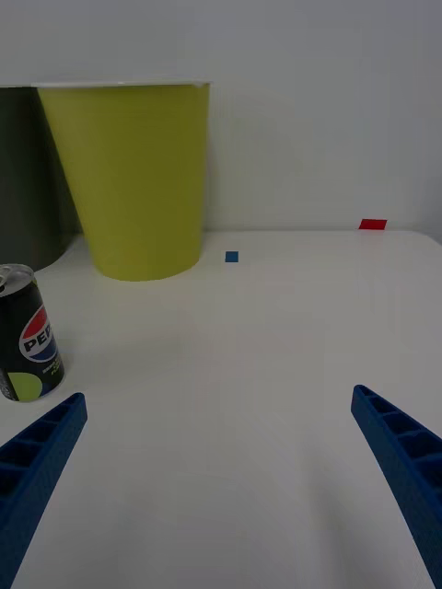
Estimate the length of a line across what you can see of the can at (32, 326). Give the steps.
Real span ≈ 10.8 cm
Opposite edges: (32, 271), (32, 400)
Apparent span = 400 - 271 = 129 px
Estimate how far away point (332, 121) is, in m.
0.540
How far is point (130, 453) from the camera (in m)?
0.259
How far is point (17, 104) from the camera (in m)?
0.408
